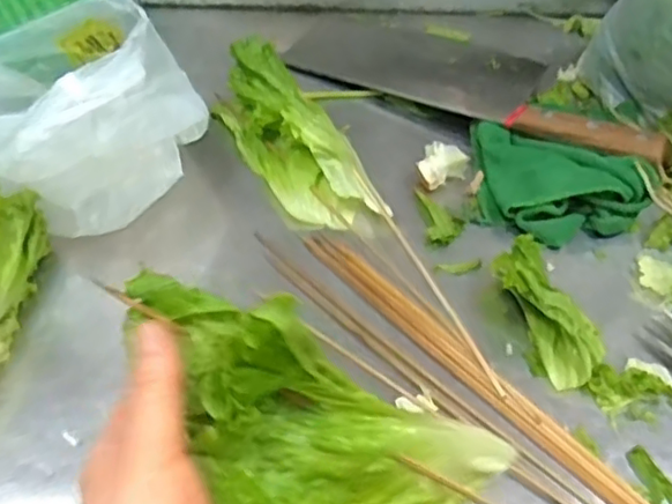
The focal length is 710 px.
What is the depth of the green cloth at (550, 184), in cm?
55.6
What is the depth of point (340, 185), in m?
0.52
